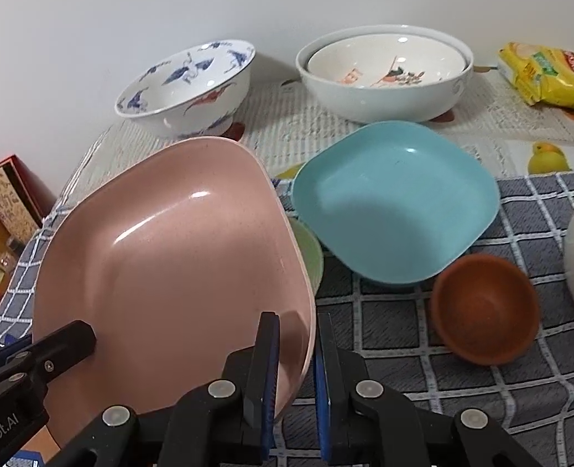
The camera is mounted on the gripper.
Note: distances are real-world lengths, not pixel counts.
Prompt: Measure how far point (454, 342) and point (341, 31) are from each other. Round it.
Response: 39 centimeters or so.

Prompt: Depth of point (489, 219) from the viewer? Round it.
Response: It's about 21 centimeters away.

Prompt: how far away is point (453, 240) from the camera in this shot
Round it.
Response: 23 centimeters from the camera.

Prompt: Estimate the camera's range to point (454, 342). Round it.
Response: About 17 centimeters from the camera.

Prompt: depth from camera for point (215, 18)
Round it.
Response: Roughly 40 centimeters from the viewpoint.

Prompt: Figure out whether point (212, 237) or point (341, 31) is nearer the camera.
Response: Pretty sure it's point (212, 237).

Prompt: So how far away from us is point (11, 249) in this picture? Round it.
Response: 51 centimeters or so.

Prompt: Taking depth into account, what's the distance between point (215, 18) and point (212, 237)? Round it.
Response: 39 centimeters

